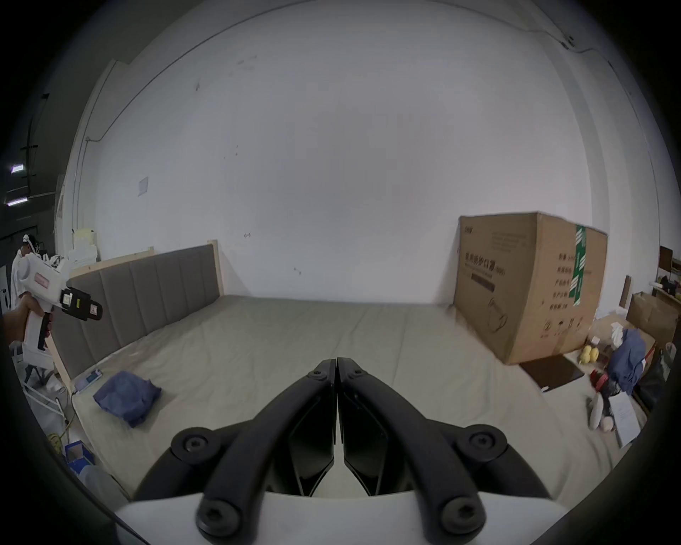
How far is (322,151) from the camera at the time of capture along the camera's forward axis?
3.223ft

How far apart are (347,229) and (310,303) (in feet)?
1.492

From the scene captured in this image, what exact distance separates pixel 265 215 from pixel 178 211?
0.839 meters

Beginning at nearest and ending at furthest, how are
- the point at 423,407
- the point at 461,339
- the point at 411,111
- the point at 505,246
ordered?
1. the point at 423,407
2. the point at 505,246
3. the point at 461,339
4. the point at 411,111

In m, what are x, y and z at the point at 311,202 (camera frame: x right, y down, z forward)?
(-0.158, -0.390, 1.057)

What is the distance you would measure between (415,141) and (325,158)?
508 mm

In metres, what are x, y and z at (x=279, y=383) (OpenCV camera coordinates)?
(-0.171, 0.309, 0.495)

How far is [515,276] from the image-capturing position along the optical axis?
49.5 cm

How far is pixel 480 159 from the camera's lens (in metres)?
0.849

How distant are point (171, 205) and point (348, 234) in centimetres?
145.7

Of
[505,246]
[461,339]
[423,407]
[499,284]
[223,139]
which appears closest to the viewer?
[423,407]

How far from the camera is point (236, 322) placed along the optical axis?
0.848 metres

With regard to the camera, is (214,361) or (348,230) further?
(348,230)

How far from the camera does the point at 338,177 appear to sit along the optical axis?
100.6 centimetres

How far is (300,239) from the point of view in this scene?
1114 mm

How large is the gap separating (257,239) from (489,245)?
1.213 m

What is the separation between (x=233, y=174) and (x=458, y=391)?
60.41 inches

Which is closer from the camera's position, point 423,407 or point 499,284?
point 423,407

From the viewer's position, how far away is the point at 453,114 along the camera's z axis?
80.7cm

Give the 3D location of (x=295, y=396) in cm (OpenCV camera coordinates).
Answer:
(-1.7, 4.8, 6.8)

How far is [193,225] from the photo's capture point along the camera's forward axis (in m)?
1.194

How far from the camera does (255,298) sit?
118.7 centimetres

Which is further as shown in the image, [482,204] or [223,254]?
[223,254]
